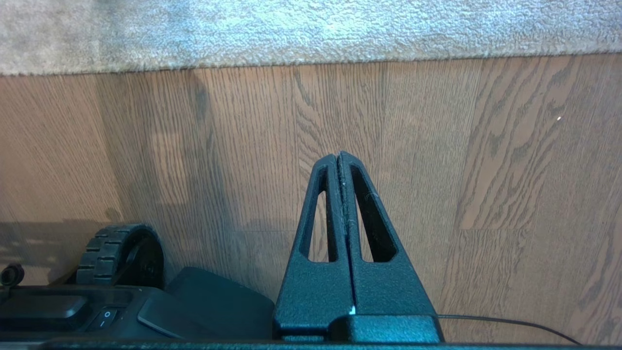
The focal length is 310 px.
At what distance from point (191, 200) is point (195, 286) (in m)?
0.143

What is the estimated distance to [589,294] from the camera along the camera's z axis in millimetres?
574

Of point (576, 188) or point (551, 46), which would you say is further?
point (576, 188)

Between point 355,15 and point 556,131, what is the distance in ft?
1.087

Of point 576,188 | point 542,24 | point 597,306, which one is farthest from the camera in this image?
point 597,306

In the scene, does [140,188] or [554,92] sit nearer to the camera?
[554,92]

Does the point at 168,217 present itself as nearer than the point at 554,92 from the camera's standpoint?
No

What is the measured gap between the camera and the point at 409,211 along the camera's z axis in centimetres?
50.5

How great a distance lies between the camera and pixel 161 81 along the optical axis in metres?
0.443

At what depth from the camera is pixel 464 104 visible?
43.1cm

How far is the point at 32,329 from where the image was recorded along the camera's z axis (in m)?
0.344

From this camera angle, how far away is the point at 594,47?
39.4 centimetres

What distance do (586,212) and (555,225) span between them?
0.051 metres

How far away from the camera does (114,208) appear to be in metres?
0.536

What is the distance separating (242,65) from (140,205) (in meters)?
0.301

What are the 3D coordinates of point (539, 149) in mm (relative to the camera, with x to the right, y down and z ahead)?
(334, -41, 456)

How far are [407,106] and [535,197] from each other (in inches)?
10.18

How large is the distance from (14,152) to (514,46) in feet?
2.472

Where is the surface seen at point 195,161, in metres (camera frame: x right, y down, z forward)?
(-0.186, -0.026, 0.492)

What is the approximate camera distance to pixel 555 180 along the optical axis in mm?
477

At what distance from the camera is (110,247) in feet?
1.467

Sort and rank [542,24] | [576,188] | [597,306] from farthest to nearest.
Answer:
1. [597,306]
2. [576,188]
3. [542,24]

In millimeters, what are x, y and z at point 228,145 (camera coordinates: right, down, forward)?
(-129, -49, 478)
